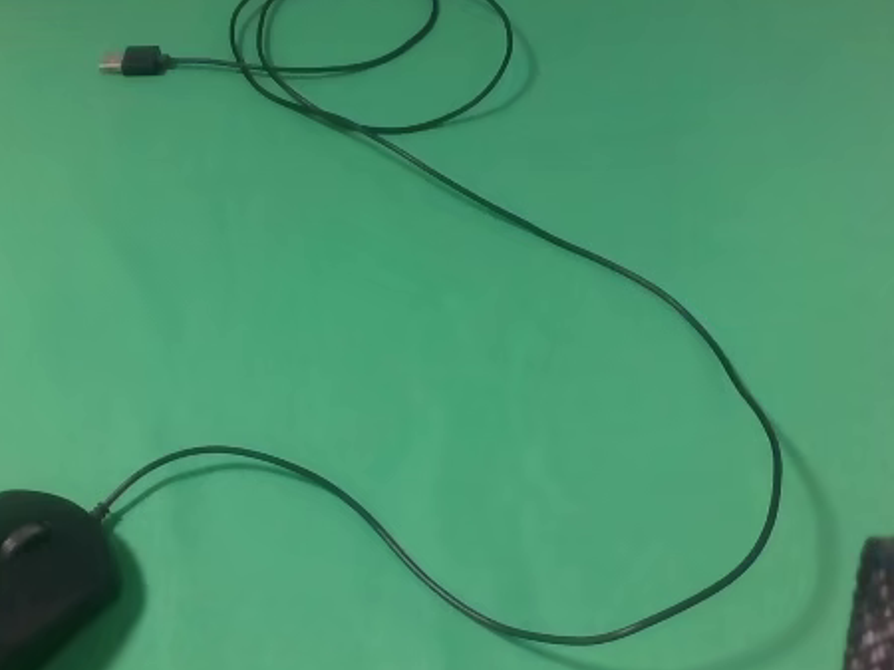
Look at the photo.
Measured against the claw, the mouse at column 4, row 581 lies left.
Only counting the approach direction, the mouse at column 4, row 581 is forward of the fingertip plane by 22.3 cm.
